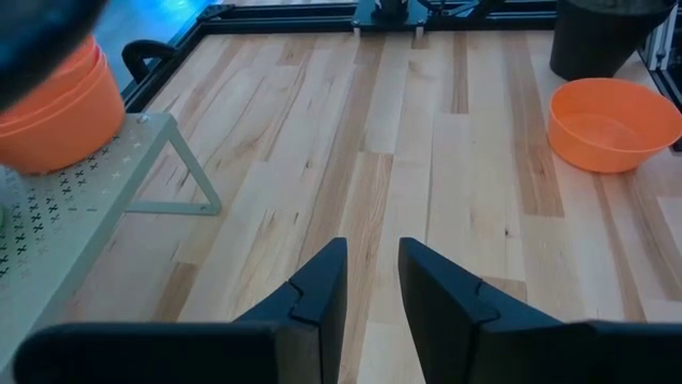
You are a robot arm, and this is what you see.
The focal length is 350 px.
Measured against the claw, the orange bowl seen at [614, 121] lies right.
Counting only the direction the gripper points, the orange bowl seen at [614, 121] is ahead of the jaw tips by 31.2 cm.
